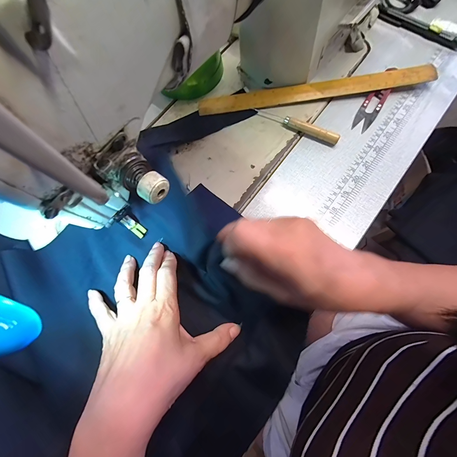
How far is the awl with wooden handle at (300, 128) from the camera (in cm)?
29.9
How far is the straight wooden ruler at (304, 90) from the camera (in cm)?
30.9
